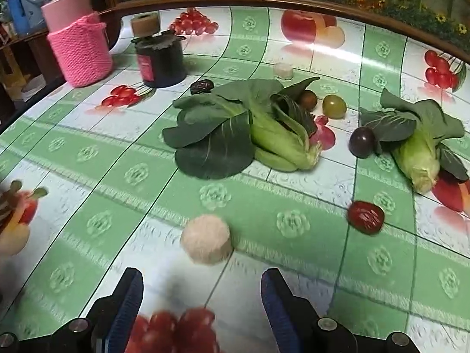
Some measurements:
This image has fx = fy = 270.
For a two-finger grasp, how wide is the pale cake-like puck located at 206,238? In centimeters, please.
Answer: 2.9 cm
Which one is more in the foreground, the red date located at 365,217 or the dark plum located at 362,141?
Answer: The red date
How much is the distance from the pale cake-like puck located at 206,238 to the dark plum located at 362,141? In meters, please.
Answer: 0.155 m
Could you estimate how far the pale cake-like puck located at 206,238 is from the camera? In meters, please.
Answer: 0.147 m
